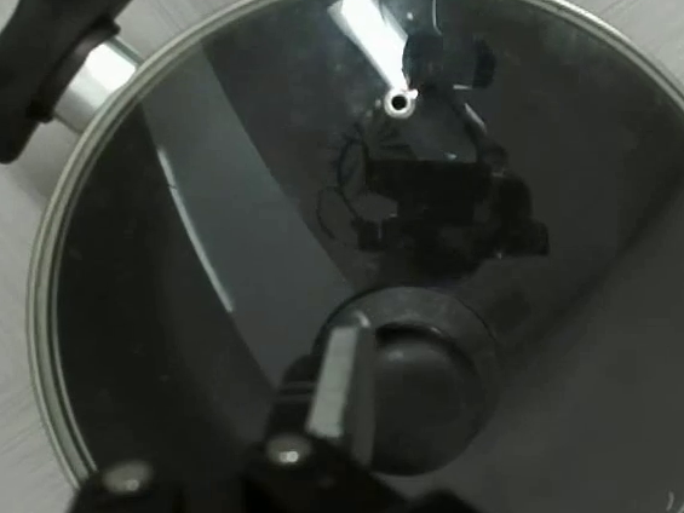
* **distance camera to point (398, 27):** 26 cm.
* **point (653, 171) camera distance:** 27 cm.
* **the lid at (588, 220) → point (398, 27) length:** 8 cm.
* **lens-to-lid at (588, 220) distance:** 27 cm.
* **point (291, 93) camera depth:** 27 cm.
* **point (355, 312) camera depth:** 27 cm.
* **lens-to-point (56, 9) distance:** 29 cm.
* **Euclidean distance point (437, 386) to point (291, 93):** 10 cm.
